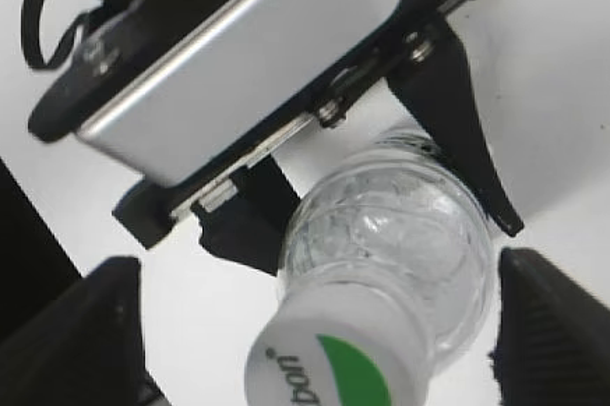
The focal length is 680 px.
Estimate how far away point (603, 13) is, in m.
0.27
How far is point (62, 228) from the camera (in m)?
0.33
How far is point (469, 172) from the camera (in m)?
0.22
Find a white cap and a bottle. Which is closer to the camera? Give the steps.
White cap: at (338, 366), depth ≈ 12.2 cm
Bottle: at (387, 272), depth ≈ 14.6 cm
Compare the depths: 12.2 < 14.6
Closer: white cap
